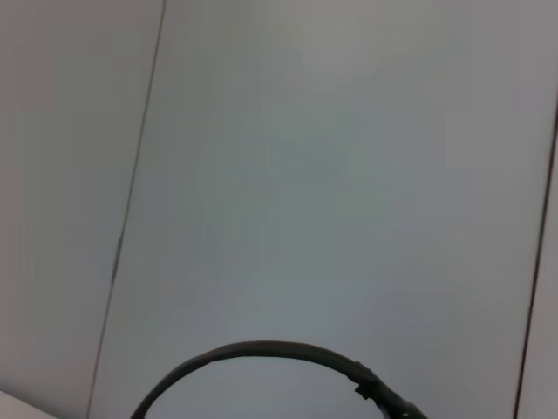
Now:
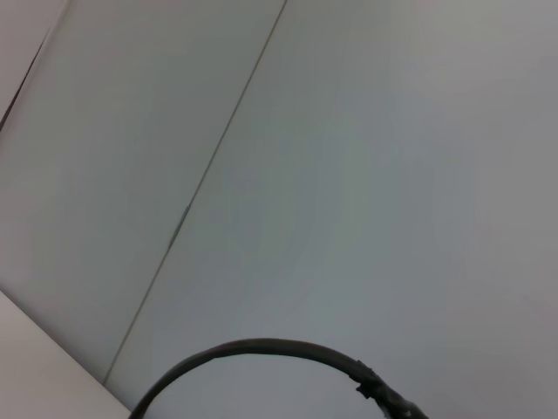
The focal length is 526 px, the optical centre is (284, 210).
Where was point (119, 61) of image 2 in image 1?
[14, 110]
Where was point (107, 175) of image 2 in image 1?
[31, 225]
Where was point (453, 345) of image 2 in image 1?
[394, 296]
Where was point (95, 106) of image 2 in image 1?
[1, 161]
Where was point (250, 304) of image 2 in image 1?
[204, 312]
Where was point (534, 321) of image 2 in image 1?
[456, 256]
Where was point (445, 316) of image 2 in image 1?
[380, 273]
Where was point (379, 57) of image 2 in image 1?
[263, 48]
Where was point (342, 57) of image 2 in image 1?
[229, 56]
